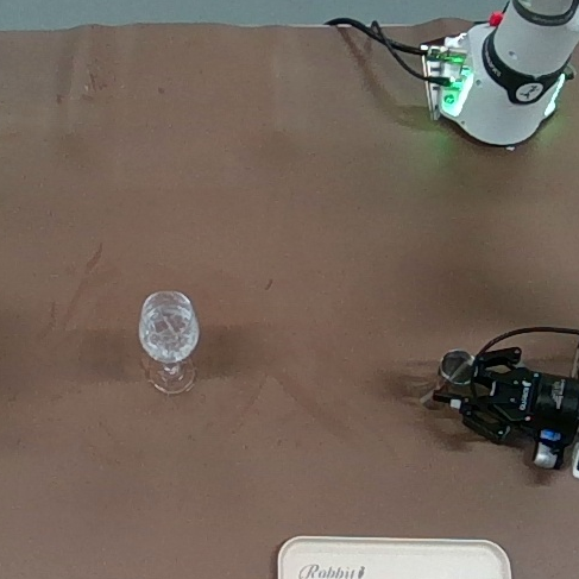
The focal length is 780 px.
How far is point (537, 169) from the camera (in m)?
1.256
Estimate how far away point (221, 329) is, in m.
1.171
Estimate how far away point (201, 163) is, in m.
1.263
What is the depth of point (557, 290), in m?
1.186
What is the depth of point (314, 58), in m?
1.350
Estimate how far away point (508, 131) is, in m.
1.257
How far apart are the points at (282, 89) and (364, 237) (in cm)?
30.1
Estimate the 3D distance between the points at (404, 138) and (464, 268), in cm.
25.2
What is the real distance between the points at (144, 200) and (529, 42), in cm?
59.4
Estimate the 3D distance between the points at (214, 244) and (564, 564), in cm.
67.2
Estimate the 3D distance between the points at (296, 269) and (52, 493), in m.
0.499
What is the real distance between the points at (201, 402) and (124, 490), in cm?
16.8
